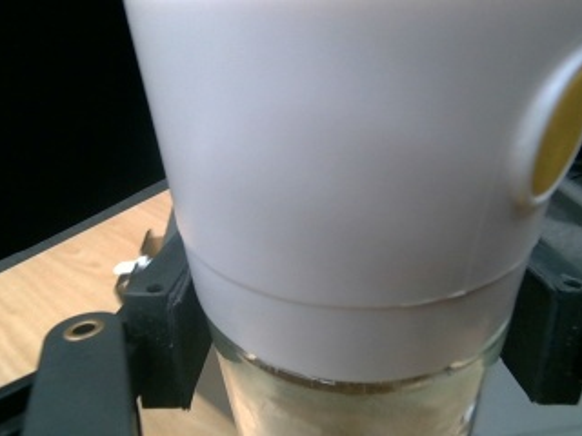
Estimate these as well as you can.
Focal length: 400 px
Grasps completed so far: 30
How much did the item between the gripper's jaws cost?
I can't tell what it cost from the photo.
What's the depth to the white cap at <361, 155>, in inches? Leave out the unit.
1.7
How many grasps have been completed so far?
So far, 30 grasps have been completed.
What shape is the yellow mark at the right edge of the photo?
It looks like a rounded oval, partly cut off by the edge of the photo.
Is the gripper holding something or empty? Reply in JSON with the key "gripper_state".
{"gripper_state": "holding something"}
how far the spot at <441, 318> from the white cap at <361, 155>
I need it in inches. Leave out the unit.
1.2
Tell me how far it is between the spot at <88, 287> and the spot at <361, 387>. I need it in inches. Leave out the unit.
14.3
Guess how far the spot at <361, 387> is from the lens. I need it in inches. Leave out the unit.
2.4
